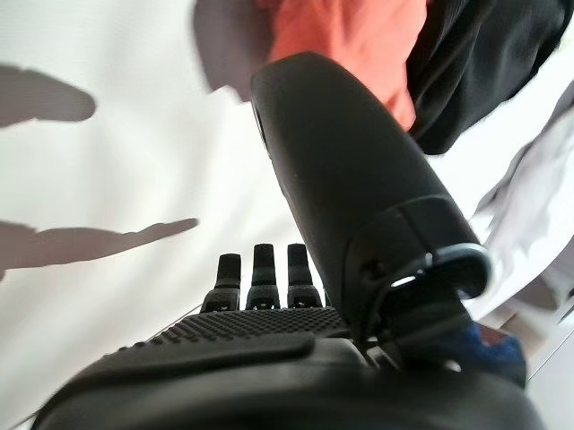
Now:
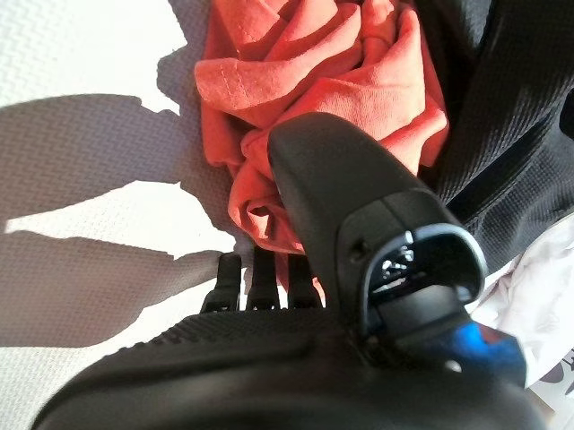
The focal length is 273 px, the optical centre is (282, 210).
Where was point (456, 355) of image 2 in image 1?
on the gripper
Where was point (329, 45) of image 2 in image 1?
out of view
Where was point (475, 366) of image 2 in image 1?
on the gripper
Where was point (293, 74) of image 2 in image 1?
out of view
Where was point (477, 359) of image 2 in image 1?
on the gripper
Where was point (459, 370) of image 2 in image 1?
on the gripper
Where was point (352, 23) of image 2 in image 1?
out of view
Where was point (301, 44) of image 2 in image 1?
out of view
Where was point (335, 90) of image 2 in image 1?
out of view
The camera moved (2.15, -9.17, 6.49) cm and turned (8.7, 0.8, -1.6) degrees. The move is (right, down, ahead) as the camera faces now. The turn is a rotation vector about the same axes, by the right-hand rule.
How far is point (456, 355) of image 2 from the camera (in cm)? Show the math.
In image 1: it moves with the camera, so can't triangulate
Depth ≈ 4.9 cm
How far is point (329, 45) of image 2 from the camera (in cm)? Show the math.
In image 1: out of view, so can't triangulate
Depth ≈ 9.8 cm
